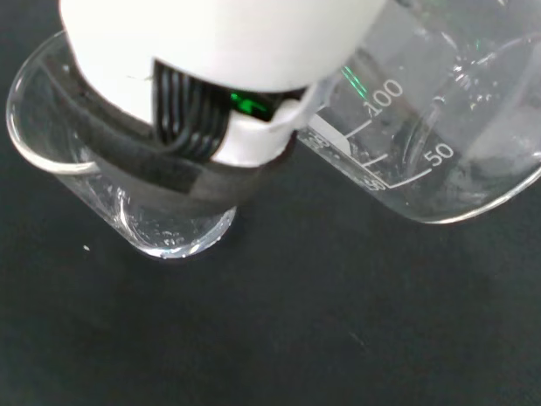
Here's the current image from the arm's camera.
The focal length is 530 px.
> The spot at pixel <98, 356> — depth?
24.9 centimeters
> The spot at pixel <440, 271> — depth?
24.5 centimeters
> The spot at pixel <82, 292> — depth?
26.4 centimeters
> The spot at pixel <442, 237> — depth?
25.1 centimeters
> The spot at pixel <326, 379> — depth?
23.1 centimeters
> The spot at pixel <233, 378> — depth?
23.7 centimeters
